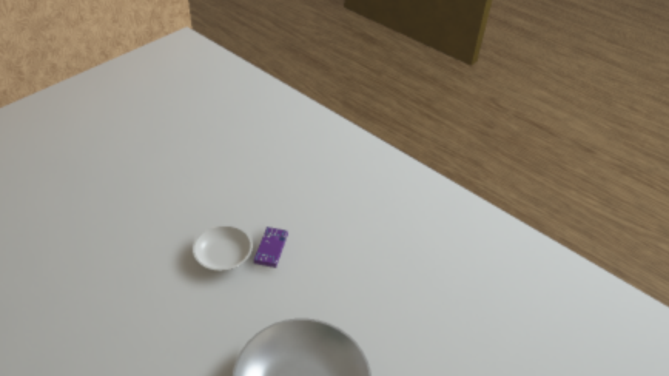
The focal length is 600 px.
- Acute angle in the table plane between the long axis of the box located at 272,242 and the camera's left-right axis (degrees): 78°
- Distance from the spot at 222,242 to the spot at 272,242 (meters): 0.072 m
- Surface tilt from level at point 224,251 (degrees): 0°
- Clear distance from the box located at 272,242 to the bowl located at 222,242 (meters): 0.008 m
